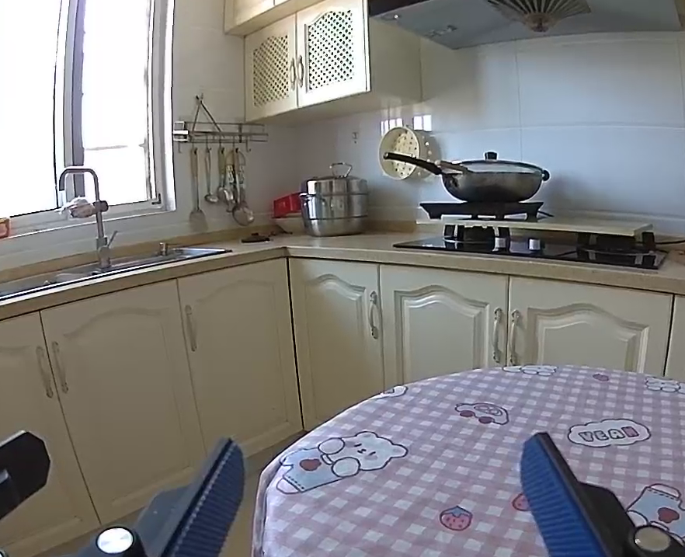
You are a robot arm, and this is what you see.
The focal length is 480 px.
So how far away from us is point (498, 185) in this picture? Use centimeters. The depth is 132.4 centimeters.
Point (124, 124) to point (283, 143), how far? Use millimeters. My estimate is 774 millimeters.
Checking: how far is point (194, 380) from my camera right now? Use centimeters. It's roughly 139.9 centimeters from the lens.
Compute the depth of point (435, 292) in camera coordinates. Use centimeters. Looks like 125.3 centimeters.
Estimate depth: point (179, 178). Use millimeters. It's about 1913 millimeters away.
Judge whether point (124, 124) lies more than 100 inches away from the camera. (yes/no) No.
